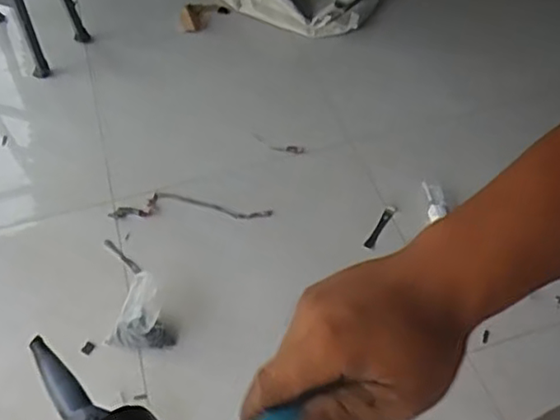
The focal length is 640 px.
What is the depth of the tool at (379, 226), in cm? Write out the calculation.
Edges: (392, 207), (366, 249)
True size across the view ≈ 14.5 cm
Apparent size = √((392 − 366)² + (249 − 207)²) = 49 px
Depth = focal length × true size ÷ apparent size = 640 × 14.5 ÷ 49 = 189.4 cm
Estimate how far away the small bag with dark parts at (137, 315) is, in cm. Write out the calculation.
Edges: (141, 271), (141, 350)
True size across the view ≈ 19.9 cm
Apparent size = 350 − 271 = 79 px
Depth = focal length × true size ÷ apparent size = 640 × 19.9 ÷ 79 = 161.2 cm
